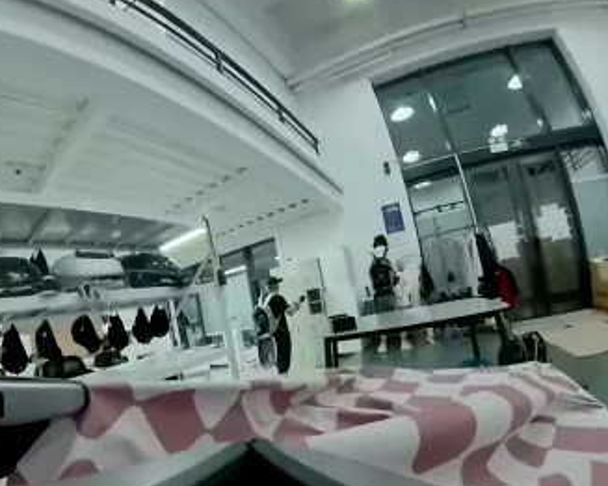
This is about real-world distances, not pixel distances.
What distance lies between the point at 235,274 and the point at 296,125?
3.187 meters

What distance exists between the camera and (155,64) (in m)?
1.631

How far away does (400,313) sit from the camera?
2022 mm

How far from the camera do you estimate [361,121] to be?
499.4 cm

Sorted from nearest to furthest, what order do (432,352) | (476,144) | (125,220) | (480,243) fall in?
(125,220)
(432,352)
(480,243)
(476,144)

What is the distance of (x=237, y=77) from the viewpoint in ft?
10.380

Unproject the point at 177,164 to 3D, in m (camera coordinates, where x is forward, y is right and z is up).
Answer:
(2.918, -1.344, 0.900)

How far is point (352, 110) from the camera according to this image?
16.648 feet

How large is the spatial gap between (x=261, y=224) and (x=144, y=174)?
2875 mm

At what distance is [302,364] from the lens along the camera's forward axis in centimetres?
442.1

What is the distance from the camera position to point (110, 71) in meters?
1.300

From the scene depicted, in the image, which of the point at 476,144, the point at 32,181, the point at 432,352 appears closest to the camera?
the point at 32,181

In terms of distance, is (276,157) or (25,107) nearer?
(25,107)

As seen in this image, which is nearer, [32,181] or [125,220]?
[125,220]

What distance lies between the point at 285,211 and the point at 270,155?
247.0 cm

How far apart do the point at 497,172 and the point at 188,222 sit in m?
4.746

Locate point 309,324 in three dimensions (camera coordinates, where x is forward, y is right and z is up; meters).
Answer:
(4.474, 0.113, -1.319)

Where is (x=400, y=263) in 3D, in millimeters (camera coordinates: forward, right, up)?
(4266, 1466, -277)

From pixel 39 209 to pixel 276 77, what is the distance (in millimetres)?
4780

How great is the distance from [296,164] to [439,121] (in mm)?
3026

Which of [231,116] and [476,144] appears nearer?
[231,116]

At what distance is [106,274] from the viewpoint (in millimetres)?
1099

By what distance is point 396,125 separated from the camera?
16.538ft
